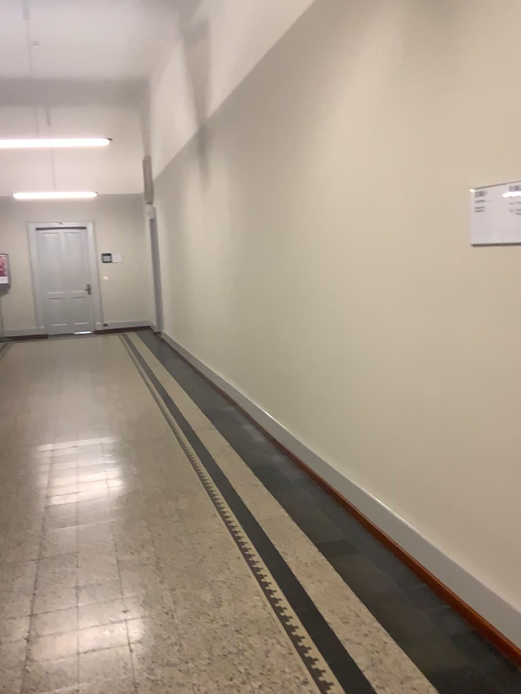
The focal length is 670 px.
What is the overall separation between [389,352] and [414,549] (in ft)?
3.16

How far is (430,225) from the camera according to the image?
290cm

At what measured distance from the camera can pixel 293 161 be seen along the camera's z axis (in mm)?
4618

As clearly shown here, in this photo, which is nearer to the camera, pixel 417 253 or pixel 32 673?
pixel 32 673

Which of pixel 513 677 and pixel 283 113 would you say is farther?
pixel 283 113

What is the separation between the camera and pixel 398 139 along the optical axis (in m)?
3.13

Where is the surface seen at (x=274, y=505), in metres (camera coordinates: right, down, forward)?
(0.09, 0.97, 4.14)

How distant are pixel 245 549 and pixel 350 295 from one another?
1.50m

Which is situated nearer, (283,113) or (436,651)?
(436,651)

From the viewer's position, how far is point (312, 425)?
15.0 feet

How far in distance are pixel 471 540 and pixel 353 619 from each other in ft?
1.94

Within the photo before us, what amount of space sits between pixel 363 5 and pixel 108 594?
312cm

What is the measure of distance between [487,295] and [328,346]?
1694mm

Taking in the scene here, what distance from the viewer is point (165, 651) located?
2651 millimetres

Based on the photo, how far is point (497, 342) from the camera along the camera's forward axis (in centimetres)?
250

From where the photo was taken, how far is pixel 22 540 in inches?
149

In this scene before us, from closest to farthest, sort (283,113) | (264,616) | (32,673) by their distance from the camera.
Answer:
(32,673) < (264,616) < (283,113)

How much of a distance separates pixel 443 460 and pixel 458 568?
1.49ft

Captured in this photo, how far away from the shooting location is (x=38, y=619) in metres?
2.93

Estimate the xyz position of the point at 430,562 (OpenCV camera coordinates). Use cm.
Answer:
(78, 98, 307)

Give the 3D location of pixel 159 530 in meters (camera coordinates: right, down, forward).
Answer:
(-0.57, 1.05, 3.84)

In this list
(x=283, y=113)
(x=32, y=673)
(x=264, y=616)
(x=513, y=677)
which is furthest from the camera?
(x=283, y=113)

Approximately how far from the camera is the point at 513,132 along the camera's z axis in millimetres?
2302
